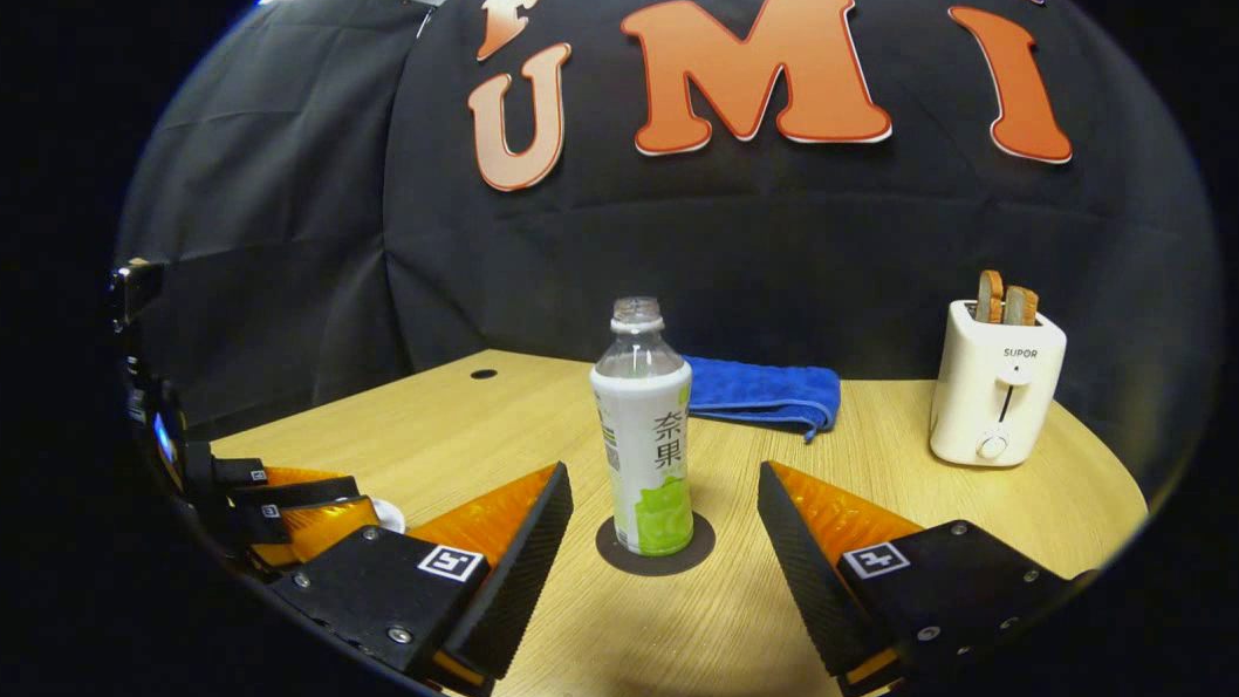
the bottle physical width:
5cm.
the blue cloth vs the dark round coaster nearer camera:
The dark round coaster.
sensor-to-bottle distance:
19cm.
